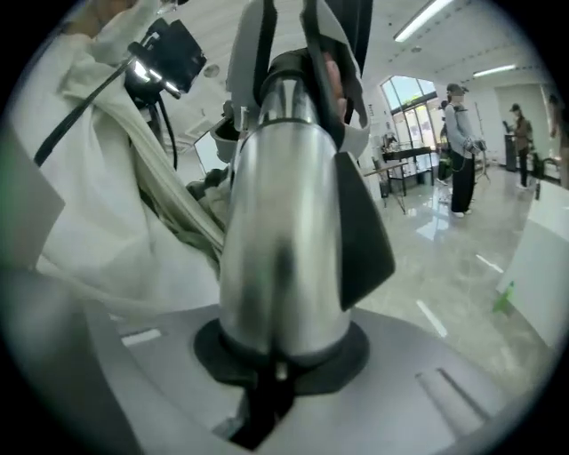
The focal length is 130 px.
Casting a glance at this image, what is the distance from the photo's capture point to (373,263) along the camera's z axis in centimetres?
7.7
